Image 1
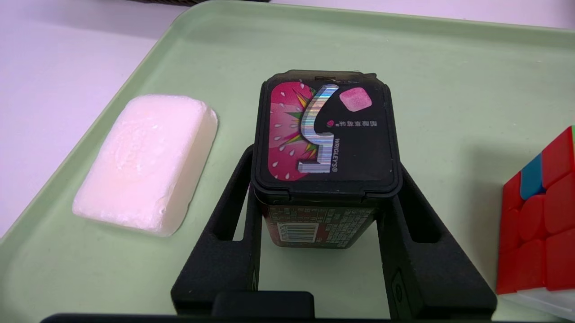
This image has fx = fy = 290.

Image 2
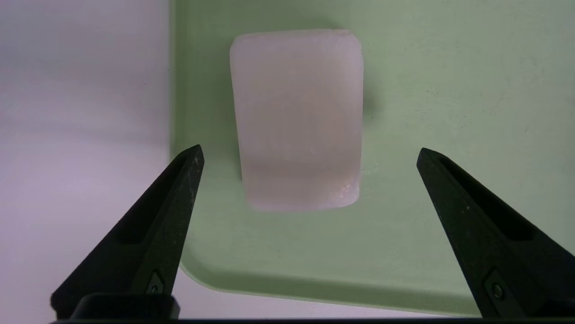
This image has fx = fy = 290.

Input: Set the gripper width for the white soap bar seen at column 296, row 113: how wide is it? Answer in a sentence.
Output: The real width of the white soap bar seen at column 296, row 113 is roughly 5.8 centimetres.
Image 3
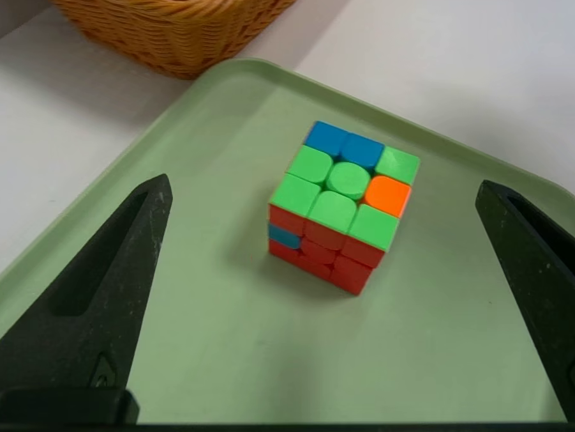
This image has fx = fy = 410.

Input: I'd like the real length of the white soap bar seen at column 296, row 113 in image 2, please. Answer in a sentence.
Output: The estimated length of the white soap bar seen at column 296, row 113 in image 2 is 8.4 centimetres.
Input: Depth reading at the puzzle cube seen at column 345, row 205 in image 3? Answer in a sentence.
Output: The range from the camera to the puzzle cube seen at column 345, row 205 in image 3 is 18.1 centimetres.
